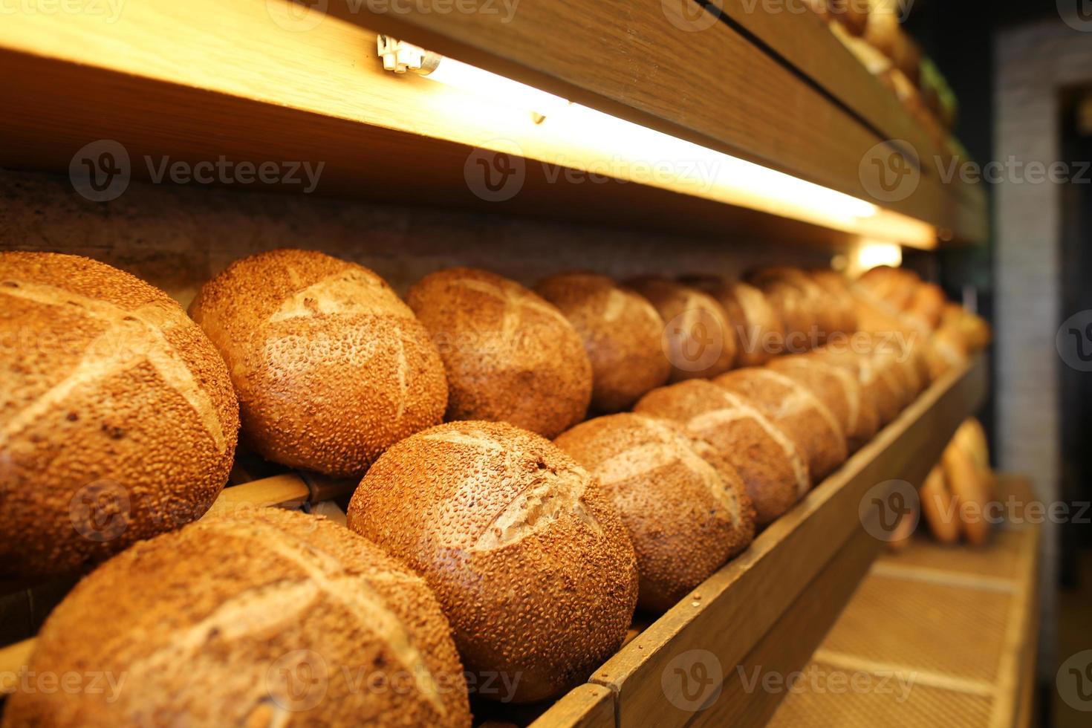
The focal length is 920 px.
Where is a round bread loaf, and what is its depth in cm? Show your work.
Position in the image: (506, 550)
Endpoints: (403, 441), (608, 655)
Span in pixels = sqrt((608 - 403)^2 + (655 - 441)^2) = 296 px
Physical span: about 20.0 cm
Depth = focal length * physical span / span in pixels = 920 * 20.0 / 296 = 62.2 cm
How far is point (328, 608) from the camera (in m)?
0.486
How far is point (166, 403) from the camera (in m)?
0.551
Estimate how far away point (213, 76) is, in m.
0.499
